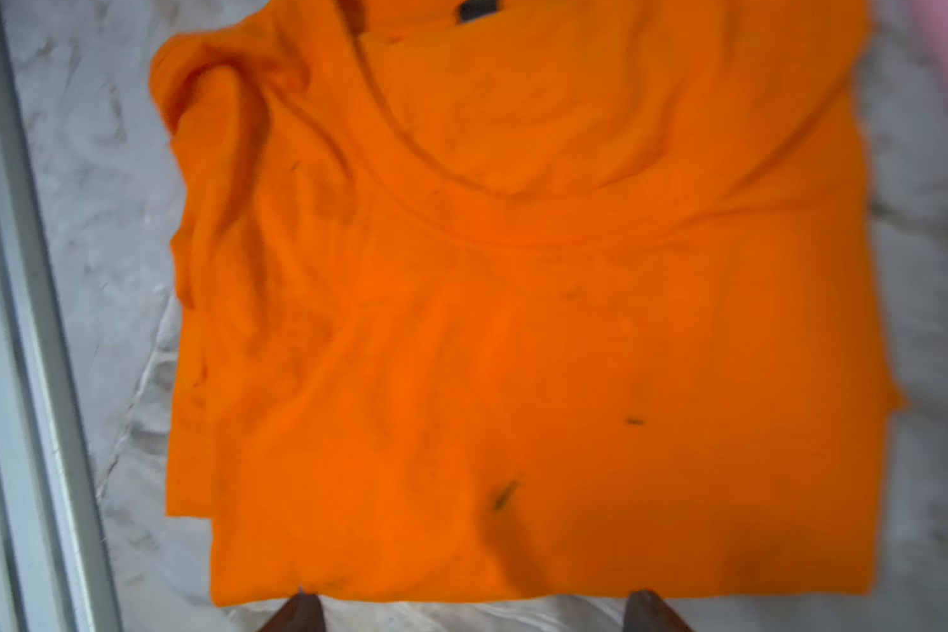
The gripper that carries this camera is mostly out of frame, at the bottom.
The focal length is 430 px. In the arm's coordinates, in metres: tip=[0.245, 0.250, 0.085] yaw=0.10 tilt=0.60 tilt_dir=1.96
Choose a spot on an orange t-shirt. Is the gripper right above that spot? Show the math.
Orange t-shirt: pixel (534, 370)
Where the gripper would land: (507, 549)
Offset right in the image ≈ 0.010 m
Offset up in the image ≈ 0.056 m
Image right, in the arm's axes = (cos(yaw), sin(yaw)) = (cos(0.10), sin(0.10)) = (0.995, 0.100)
Image up, in the arm's axes = (-sin(yaw), cos(yaw)) = (-0.100, 0.995)
Move = offset right * image right + offset up * image up = 0.010 * (0.995, 0.100) + 0.056 * (-0.100, 0.995) = (0.004, 0.057) m
New position = tip + move = (0.245, 0.250) + (0.004, 0.057) = (0.249, 0.307) m
Length of the move = sqrt(0.004^2 + 0.057^2) = 0.057 m
Lined up (within 0.02 m)? 0.057 >= 0.02, so no
